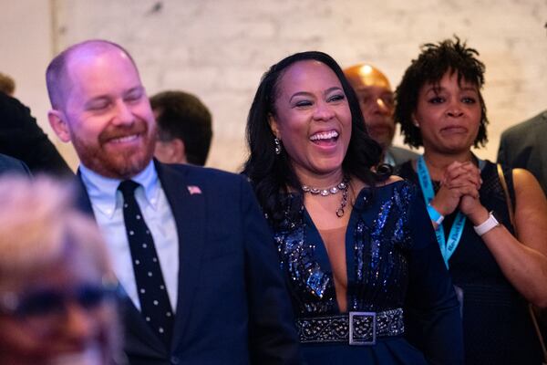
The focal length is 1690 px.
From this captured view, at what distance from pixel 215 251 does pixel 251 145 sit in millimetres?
1756

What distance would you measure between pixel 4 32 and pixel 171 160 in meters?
2.68

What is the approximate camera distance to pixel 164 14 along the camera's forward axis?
33.2 feet

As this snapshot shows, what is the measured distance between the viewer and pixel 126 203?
3894mm

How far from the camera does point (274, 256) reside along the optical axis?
4.14 meters

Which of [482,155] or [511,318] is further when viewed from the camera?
[482,155]

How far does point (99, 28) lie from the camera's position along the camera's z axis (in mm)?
10231

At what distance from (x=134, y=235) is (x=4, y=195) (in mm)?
1908

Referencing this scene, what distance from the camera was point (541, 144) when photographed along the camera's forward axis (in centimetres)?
724

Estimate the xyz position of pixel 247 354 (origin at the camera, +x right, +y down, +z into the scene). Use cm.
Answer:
(-6, 40, 394)

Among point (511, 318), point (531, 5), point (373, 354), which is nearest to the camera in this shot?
point (373, 354)

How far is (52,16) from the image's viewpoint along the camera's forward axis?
10231mm

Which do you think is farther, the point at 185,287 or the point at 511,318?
the point at 511,318

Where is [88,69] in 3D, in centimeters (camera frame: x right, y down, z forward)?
(-44, -27, 402)

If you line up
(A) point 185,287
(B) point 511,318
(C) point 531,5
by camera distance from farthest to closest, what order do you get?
(C) point 531,5 > (B) point 511,318 > (A) point 185,287

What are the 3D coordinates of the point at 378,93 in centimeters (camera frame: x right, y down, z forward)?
(49, -42, 791)

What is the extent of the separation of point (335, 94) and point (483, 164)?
1.23 meters

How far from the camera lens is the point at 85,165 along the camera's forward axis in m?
4.02

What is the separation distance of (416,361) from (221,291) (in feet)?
4.38

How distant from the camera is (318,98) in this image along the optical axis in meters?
5.34

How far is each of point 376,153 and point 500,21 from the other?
4344mm

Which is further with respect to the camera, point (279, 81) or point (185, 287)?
point (279, 81)

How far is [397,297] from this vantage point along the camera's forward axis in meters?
5.11
